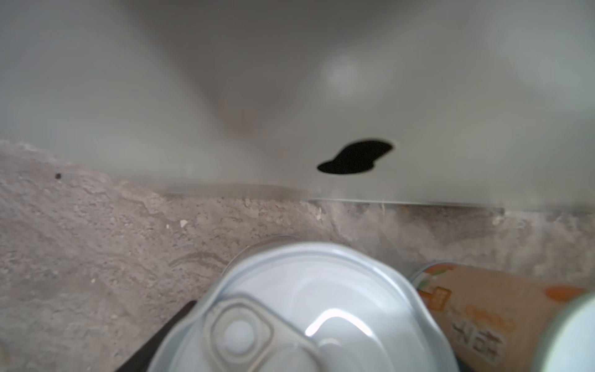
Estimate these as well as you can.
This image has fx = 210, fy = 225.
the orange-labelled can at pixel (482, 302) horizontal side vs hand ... right
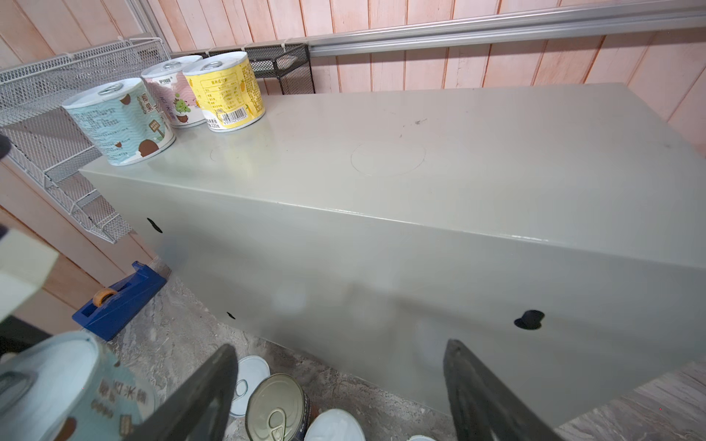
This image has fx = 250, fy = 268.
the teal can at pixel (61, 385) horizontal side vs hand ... left
